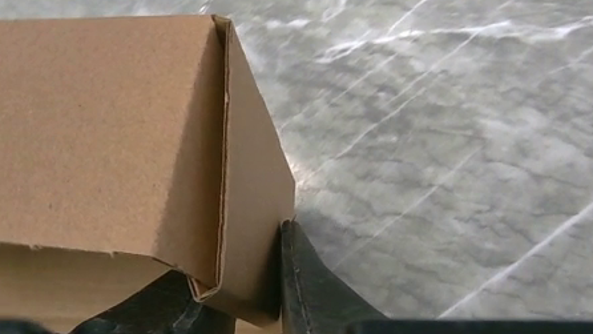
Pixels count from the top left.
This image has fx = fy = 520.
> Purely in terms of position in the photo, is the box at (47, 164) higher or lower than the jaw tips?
Higher.
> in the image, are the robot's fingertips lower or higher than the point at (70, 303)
Higher.
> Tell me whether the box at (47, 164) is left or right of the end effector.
Left.
